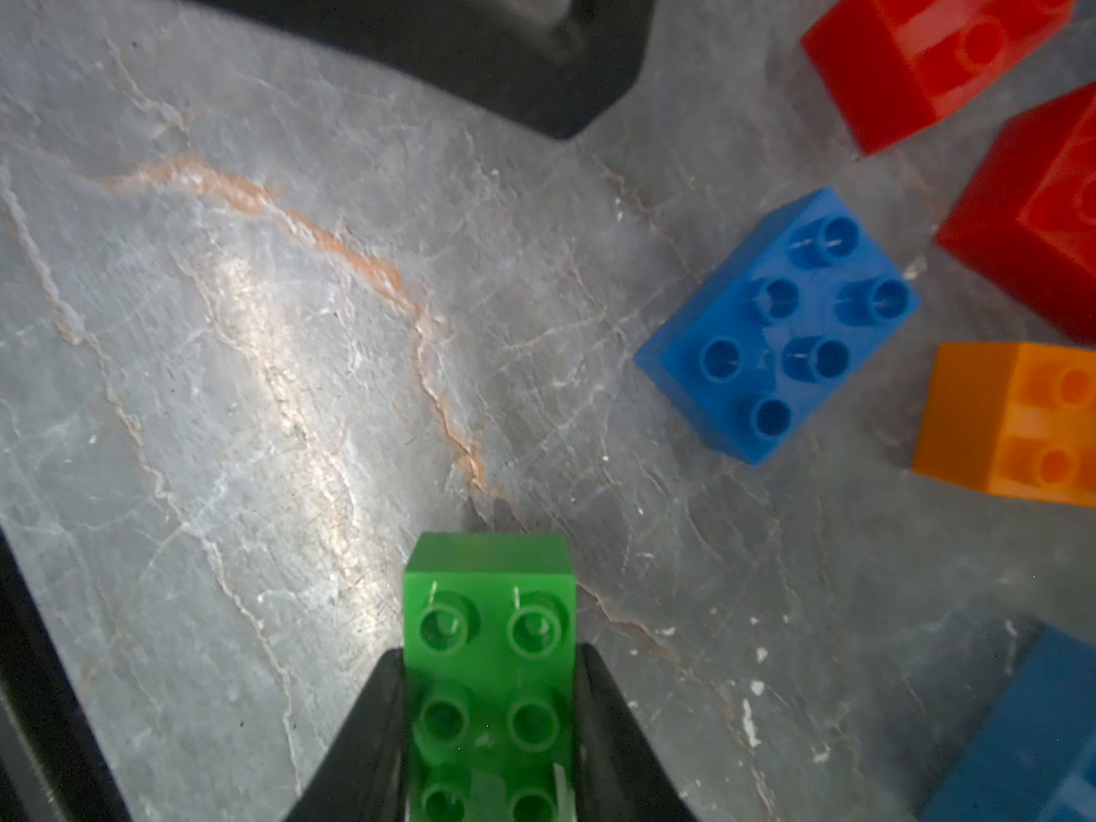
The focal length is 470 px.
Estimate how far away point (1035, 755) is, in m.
0.118
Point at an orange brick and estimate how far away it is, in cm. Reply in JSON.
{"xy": [1018, 408], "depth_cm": 10.2}
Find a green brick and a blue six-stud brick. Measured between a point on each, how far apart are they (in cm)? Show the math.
Green brick: at (487, 587), depth ≈ 8.3 cm
Blue six-stud brick: at (805, 299), depth ≈ 9.9 cm
Offset across the image ≈ 8.5 cm
Depth offset = 9.9 − 8.3 = 1.6 cm
Total distance = √(offset across the image² + depth offset²) = √(8.5² + 1.6²) = 8.6 cm
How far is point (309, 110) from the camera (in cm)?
11.1
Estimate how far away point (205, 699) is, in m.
0.127
